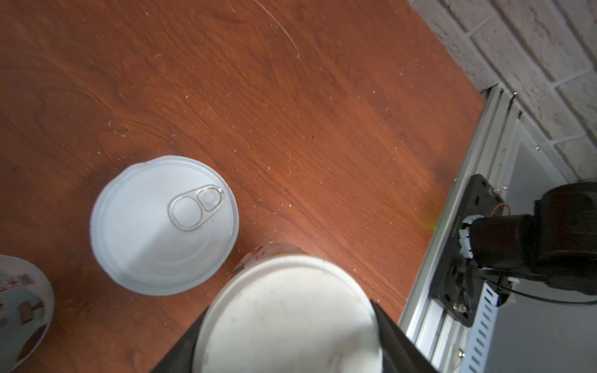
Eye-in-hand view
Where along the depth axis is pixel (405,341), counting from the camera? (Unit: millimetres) I'd estimate 70 millimetres.
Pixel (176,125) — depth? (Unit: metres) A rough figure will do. About 0.19 metres from the camera.
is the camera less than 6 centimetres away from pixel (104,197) no
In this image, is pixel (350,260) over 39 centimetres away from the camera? no
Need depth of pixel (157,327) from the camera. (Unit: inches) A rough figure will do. 6 inches, roughly.
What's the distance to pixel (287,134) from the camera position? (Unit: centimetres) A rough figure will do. Pixel (287,134) sits about 23 centimetres away.
